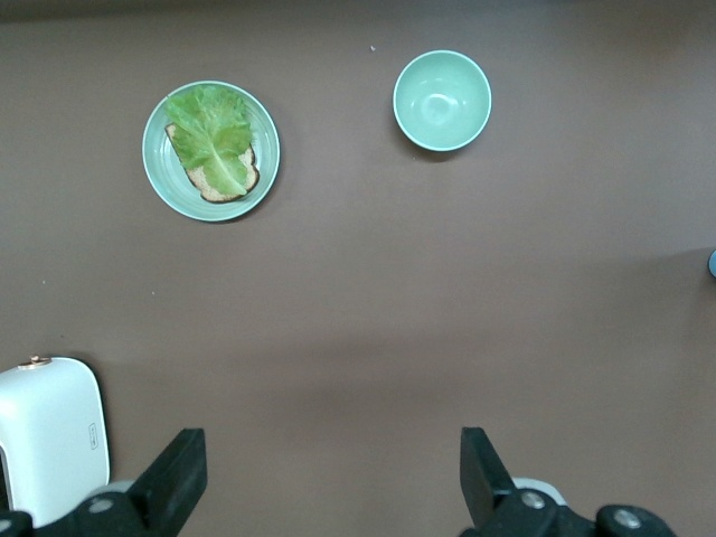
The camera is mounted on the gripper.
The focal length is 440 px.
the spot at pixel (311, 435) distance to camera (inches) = 26.9
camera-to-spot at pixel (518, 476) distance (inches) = 27.1
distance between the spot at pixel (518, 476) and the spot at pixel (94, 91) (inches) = 34.7
